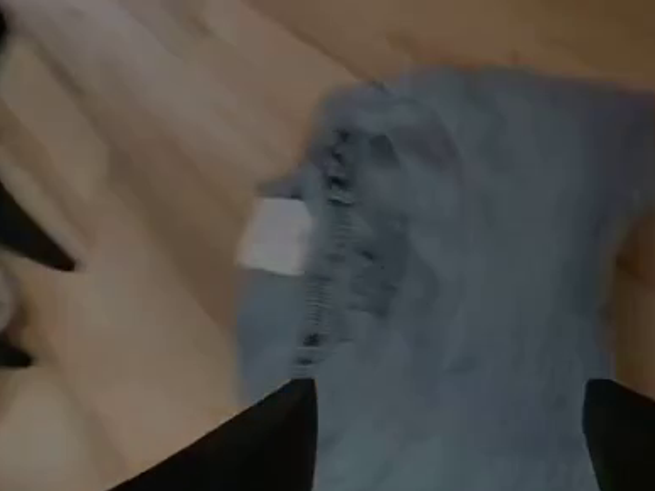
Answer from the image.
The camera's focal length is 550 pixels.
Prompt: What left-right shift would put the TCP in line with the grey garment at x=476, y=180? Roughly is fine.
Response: 2 centimeters to the right.

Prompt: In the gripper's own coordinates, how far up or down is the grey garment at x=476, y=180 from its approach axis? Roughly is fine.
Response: 3 centimeters up.

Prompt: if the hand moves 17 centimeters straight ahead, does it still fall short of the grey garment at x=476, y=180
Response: No.

